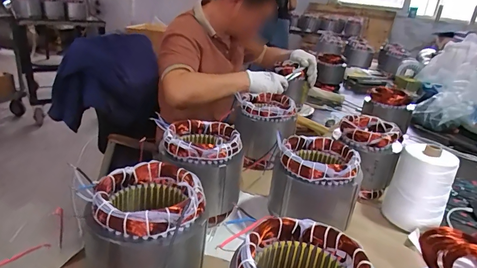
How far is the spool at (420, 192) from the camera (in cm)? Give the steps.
Edge pixels: (436, 146), (404, 230)
True size ≈ 18.3 cm
Apparent size = √((436 − 404)² + (230 − 146)²) = 90 px
Focal length ≈ 350 px
Distance from the camera = focal length × true size ÷ apparent size = 350 × 18.3 ÷ 90 = 71.2 cm
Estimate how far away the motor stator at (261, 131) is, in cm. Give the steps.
Edge pixels: (265, 93), (265, 170)
True size ≈ 19.8 cm
Apparent size = 170 − 93 = 77 px
Distance from the camera = focal length × true size ÷ apparent size = 350 × 19.8 ÷ 77 = 90.0 cm
